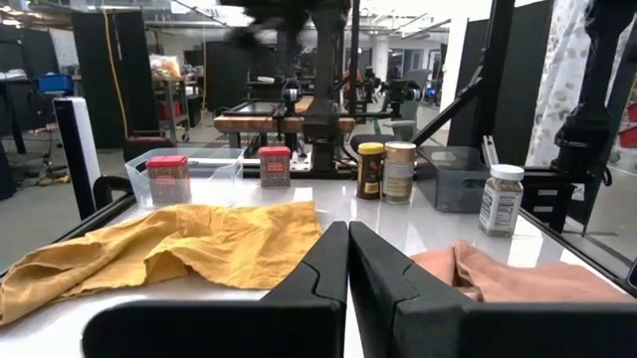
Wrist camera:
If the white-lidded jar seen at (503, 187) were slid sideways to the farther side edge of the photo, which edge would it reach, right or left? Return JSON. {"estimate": "left"}
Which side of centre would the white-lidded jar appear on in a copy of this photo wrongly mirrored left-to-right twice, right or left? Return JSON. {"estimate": "right"}
